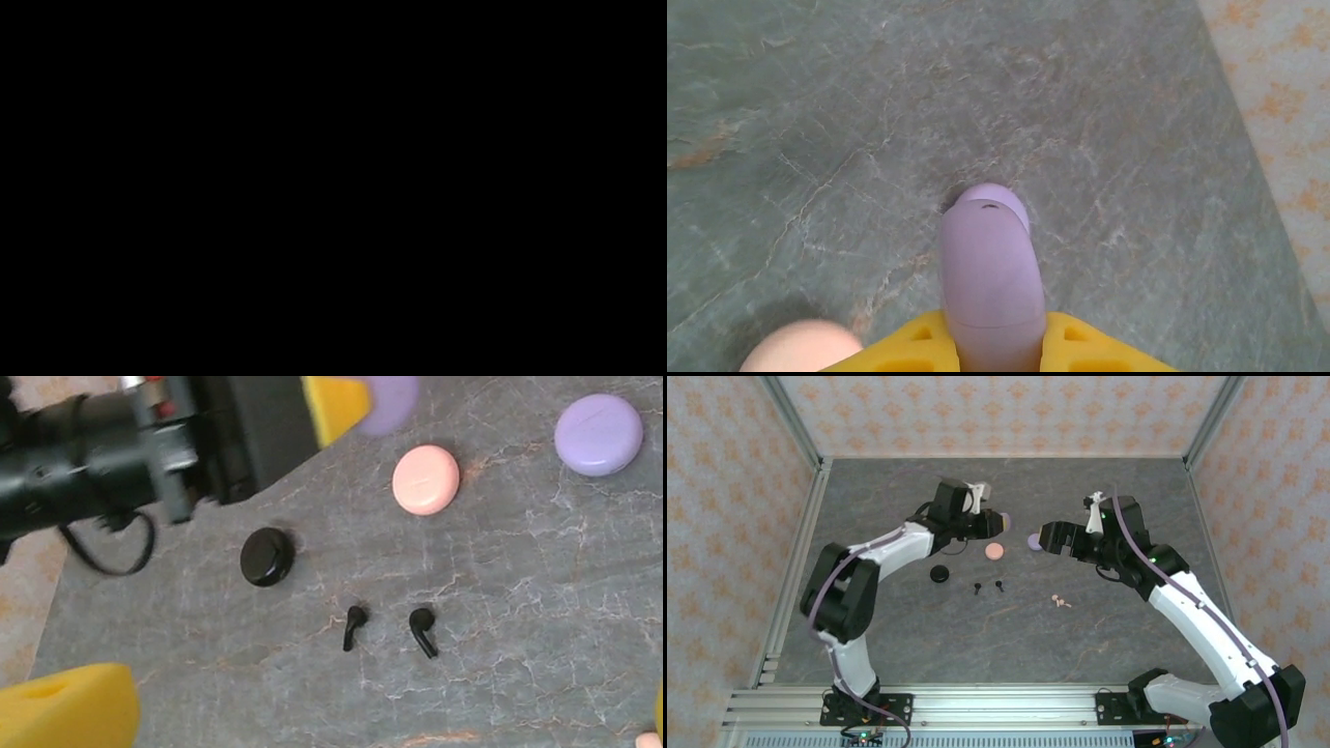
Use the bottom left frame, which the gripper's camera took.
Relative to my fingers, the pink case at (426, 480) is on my right.
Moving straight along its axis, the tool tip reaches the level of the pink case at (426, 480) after 0.257 m.
